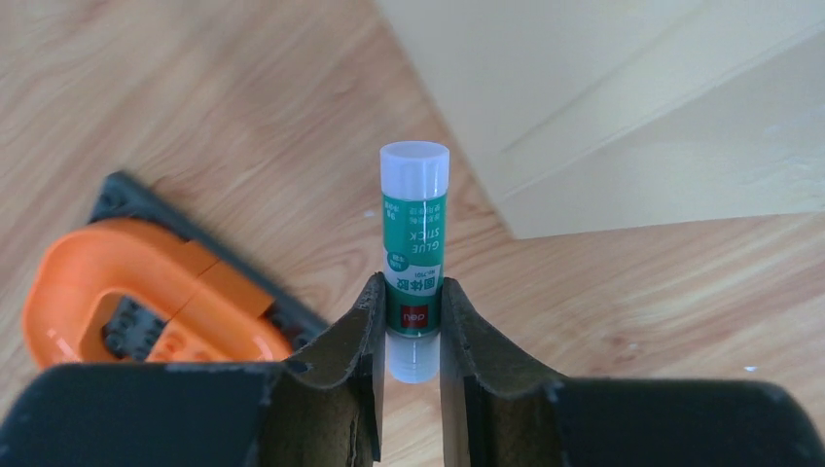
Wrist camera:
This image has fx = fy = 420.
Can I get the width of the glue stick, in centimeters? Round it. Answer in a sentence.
The width of the glue stick is 2 cm.
